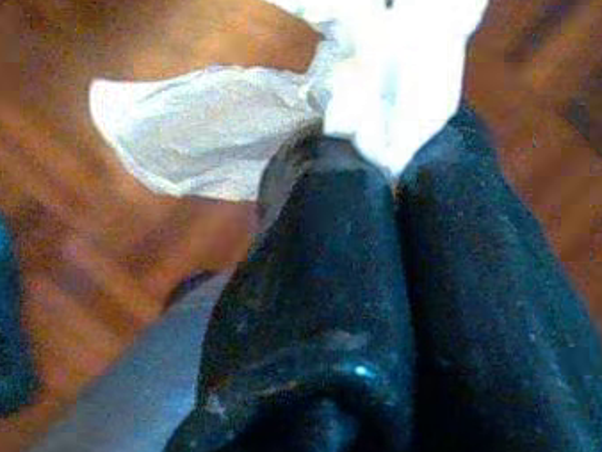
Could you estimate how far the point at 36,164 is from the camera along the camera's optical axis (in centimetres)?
64.2

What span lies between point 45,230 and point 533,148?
0.44 metres

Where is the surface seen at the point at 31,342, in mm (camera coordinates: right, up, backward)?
(-239, -105, -660)

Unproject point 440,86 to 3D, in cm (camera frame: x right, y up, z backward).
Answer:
(1.5, 1.5, -7.5)

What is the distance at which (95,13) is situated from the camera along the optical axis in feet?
2.05

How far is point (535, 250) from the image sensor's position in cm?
6.1

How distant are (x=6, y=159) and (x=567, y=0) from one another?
0.51m

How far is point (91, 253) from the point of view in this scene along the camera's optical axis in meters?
0.65

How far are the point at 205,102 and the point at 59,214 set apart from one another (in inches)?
23.03

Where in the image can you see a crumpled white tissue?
[364, 54]

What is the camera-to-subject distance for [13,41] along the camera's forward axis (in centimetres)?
63.0

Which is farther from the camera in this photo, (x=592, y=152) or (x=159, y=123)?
(x=592, y=152)

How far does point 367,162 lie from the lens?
69mm

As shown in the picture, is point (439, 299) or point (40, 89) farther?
point (40, 89)

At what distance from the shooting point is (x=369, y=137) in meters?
0.07

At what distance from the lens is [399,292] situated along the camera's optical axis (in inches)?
2.24

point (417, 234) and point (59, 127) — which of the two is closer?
point (417, 234)

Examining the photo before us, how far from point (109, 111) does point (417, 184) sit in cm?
5.2
